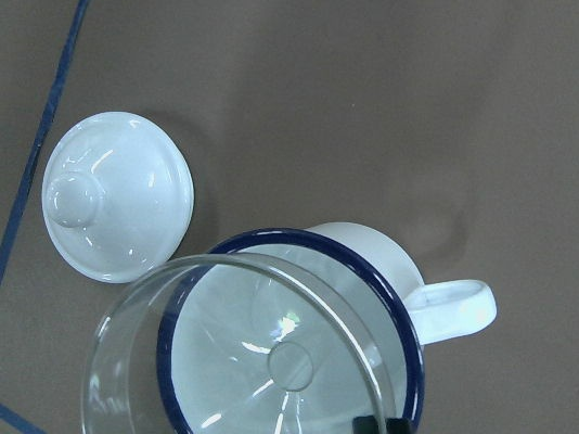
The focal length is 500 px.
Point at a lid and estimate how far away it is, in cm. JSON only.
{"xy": [116, 192], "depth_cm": 30.9}
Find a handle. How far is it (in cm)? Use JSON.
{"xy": [457, 308], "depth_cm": 21.0}
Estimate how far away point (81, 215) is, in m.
0.305
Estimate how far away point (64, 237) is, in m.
0.316
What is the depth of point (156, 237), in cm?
30.8
